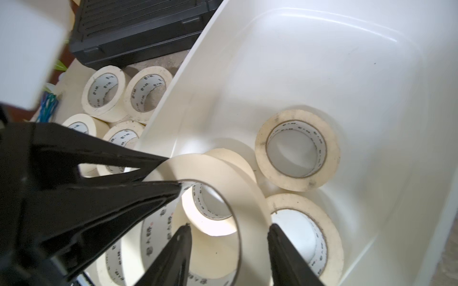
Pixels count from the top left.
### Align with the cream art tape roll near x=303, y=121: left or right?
Right, judging by the image.

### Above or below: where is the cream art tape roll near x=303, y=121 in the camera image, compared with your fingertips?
The cream art tape roll near x=303, y=121 appears above the fingertips in the camera image.

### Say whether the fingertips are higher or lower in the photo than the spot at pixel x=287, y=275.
The fingertips are higher in the photo.

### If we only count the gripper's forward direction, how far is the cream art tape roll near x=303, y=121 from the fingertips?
The cream art tape roll near x=303, y=121 is 163 millimeters ahead.

